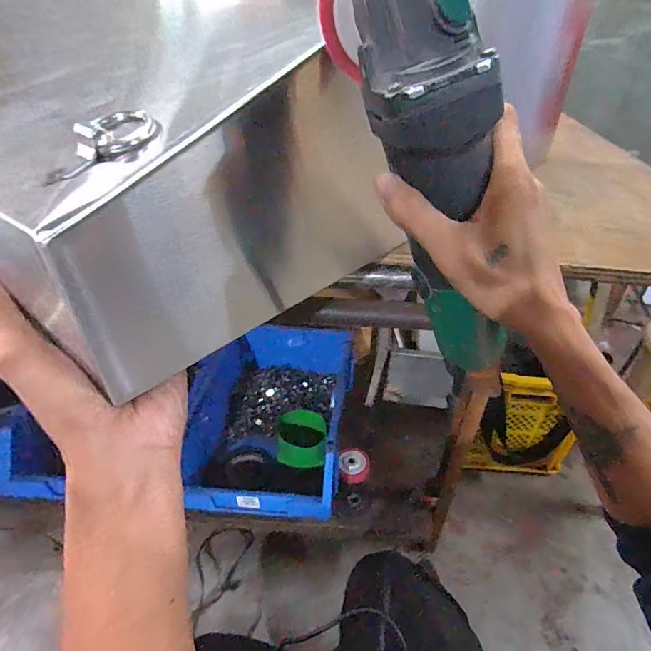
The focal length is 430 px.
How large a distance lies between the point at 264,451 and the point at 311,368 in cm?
25.8

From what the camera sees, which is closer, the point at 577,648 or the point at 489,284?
the point at 489,284

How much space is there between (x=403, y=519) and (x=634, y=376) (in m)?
0.90

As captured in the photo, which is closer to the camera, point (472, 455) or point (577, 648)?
point (577, 648)

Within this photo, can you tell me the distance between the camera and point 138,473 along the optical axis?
258mm

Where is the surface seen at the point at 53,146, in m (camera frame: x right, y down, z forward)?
(-0.141, -0.093, 0.261)

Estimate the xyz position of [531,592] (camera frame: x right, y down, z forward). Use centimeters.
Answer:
(44.0, 57.2, 81.2)

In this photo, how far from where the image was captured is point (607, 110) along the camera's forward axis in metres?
1.26

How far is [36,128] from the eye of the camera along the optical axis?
0.914 feet

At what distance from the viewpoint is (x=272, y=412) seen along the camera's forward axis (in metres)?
1.04

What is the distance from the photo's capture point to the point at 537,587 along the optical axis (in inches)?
32.33

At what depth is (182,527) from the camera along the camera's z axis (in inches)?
10.64

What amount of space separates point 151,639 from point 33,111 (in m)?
0.31

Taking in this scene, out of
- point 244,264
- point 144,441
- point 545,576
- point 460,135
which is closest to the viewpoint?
point 460,135

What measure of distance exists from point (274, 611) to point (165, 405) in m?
0.75

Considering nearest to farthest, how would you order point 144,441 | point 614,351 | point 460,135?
1. point 460,135
2. point 144,441
3. point 614,351

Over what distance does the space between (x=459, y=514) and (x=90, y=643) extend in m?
0.89

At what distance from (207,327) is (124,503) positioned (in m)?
0.20

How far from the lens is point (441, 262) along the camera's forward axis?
0.26 metres

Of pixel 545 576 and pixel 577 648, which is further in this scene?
pixel 545 576

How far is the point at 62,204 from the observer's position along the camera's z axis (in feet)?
0.72

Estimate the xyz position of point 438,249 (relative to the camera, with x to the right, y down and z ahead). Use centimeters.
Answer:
(6.9, -4.4, 25.2)

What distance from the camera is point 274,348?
1.11m
